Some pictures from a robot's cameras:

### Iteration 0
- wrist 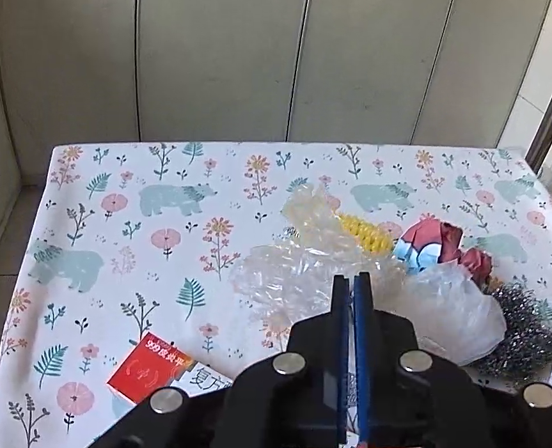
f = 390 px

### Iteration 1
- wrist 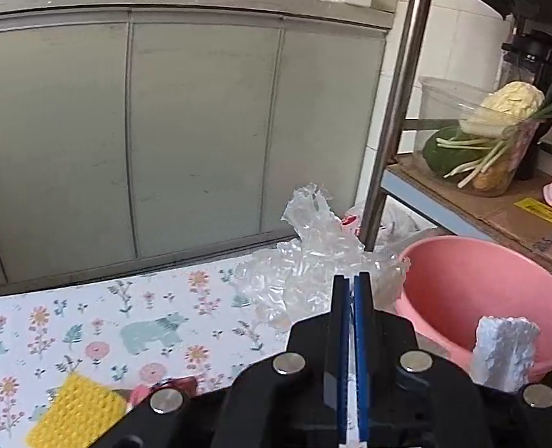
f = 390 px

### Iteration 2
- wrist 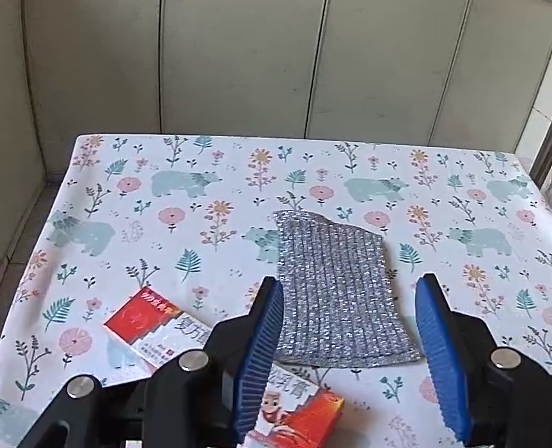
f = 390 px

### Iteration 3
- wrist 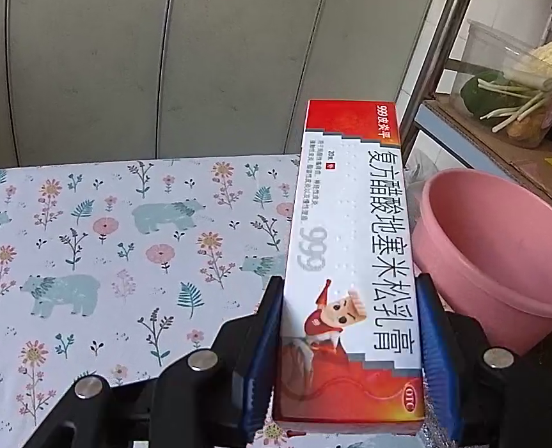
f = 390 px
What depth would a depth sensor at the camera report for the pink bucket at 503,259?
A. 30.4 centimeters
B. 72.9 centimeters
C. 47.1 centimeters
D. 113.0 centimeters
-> C
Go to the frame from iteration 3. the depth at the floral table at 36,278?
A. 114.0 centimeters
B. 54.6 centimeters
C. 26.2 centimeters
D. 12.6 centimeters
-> C
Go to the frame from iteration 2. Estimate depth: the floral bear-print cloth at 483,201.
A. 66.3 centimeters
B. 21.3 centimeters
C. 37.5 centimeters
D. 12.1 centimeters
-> C
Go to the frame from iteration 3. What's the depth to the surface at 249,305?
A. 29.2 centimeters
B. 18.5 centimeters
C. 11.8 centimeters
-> A
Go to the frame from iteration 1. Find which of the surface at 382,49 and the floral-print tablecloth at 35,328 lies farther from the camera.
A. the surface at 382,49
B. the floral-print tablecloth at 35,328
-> A
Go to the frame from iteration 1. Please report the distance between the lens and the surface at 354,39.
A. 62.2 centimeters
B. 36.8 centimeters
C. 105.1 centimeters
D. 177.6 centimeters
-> C
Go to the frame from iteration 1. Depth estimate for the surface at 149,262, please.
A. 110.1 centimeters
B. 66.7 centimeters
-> A
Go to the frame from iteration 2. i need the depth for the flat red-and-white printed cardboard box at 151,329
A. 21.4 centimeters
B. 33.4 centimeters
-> A
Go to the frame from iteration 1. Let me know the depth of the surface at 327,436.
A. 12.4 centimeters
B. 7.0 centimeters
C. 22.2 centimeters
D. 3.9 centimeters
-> B
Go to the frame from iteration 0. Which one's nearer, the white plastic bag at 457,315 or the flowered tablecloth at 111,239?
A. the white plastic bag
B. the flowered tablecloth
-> A
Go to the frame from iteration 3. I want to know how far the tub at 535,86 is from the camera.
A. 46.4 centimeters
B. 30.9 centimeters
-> A
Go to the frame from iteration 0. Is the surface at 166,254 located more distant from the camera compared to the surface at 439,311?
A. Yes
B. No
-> A
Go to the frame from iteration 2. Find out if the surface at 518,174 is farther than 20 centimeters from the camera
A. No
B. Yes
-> B
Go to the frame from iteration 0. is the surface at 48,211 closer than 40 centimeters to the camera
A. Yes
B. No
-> A
